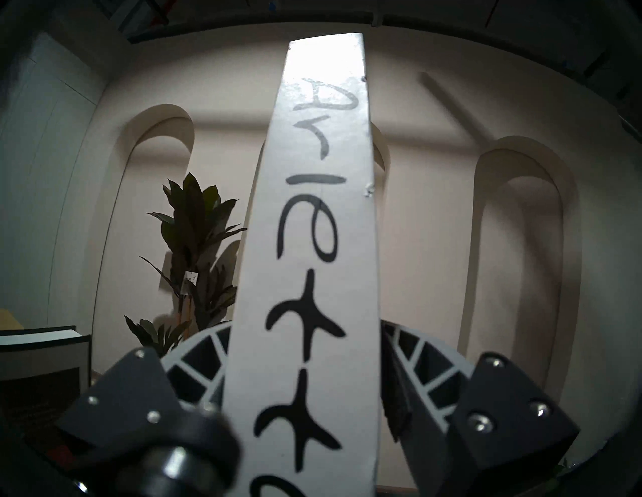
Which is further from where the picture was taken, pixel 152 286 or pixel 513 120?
pixel 152 286

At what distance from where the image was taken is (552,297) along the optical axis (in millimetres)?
1339

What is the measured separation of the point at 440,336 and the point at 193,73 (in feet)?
8.052

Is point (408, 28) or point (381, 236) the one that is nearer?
point (381, 236)

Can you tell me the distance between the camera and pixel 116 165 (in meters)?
1.719

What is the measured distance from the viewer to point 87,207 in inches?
63.10

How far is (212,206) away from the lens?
121.3cm

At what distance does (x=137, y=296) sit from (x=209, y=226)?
96.4cm

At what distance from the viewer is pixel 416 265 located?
1.294m

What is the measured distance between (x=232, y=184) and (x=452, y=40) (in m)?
1.881

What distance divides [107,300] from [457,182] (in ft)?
8.516

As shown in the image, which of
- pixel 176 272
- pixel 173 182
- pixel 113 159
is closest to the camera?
pixel 173 182

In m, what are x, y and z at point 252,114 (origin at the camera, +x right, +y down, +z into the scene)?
(-0.429, -0.888, 1.529)

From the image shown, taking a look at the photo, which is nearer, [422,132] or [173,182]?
[173,182]

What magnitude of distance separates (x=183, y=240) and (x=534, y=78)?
2.584 m

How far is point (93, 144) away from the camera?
1.671m

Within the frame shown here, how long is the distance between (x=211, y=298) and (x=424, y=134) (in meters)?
1.565

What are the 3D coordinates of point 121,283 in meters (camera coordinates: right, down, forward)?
(-1.494, 0.257, 1.684)

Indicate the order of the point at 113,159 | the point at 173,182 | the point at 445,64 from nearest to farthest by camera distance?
1. the point at 173,182
2. the point at 445,64
3. the point at 113,159

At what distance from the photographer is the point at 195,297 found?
4.187ft

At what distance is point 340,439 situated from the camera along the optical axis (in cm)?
6.1

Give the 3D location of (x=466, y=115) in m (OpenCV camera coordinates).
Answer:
(0.924, -0.835, 1.369)

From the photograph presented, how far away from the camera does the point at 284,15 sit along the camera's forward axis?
161.9 centimetres
